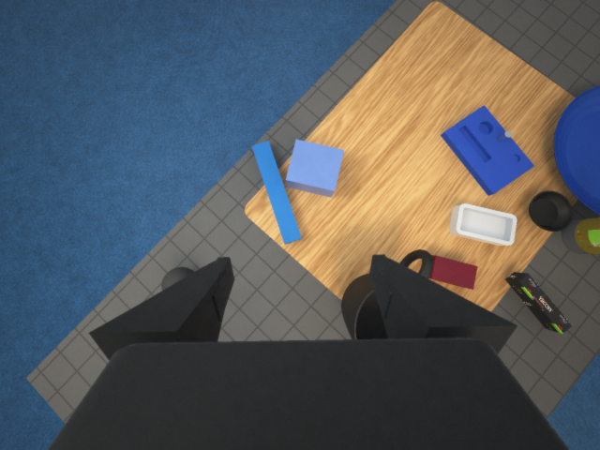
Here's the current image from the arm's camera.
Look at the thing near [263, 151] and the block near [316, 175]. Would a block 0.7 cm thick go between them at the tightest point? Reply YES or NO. NO
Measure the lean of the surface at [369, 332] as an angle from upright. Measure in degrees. Roughly 90°
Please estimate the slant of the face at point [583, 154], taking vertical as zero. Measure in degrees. Roughly 90°
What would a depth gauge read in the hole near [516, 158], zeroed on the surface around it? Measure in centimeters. Roughly 0.3 cm
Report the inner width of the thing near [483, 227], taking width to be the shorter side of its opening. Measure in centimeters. Roughly 3.0 cm
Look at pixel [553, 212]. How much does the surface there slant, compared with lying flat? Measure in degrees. Roughly 2°
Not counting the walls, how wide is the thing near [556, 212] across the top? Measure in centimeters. Roughly 4.9 cm
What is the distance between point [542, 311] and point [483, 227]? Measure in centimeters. Roughly 11.4 cm
